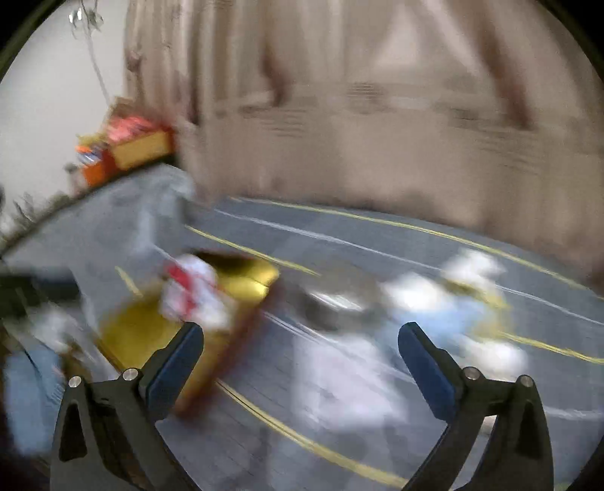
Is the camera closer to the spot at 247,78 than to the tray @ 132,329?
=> no
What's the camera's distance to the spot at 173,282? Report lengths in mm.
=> About 325 mm.
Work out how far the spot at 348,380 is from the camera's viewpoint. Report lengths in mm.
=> 211 mm or so.
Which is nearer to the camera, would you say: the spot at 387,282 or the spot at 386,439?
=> Looks like the spot at 386,439.
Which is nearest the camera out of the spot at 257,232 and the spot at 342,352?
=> The spot at 342,352 is in front.
